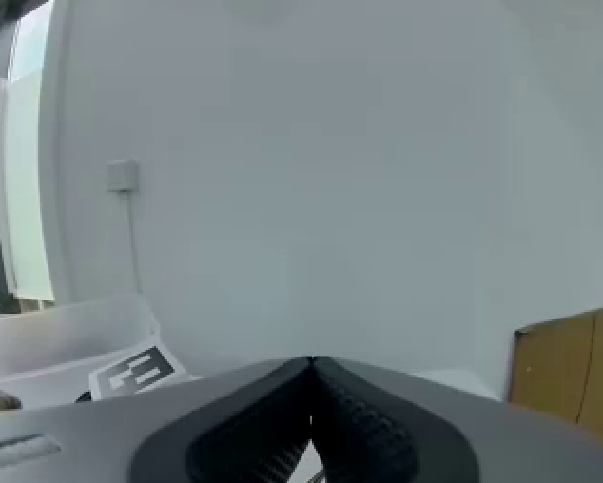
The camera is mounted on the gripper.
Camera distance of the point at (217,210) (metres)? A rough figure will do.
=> 0.73
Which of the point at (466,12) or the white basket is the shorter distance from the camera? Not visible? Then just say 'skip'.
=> white basket
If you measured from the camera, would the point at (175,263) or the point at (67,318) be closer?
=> point at (67,318)
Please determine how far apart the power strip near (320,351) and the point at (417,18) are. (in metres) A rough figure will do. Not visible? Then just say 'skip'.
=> skip
